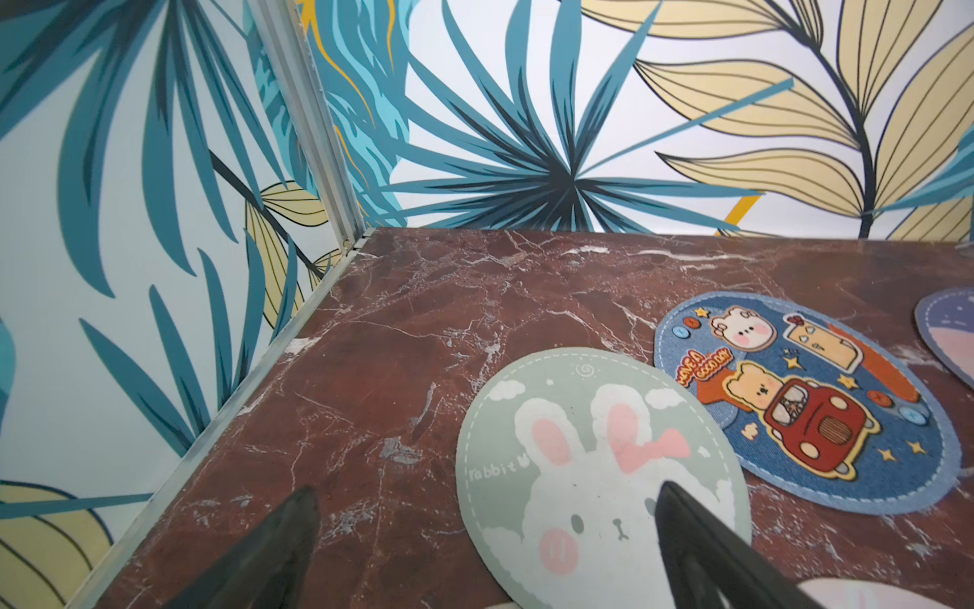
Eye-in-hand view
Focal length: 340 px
If every pixel's x were replaced by width minus x, which side would the blue bear coaster near (817, 401) land on, right or left?
left
To centre the blue bear coaster near (817, 401) in the frame, would a right or left pan of the camera help?
right
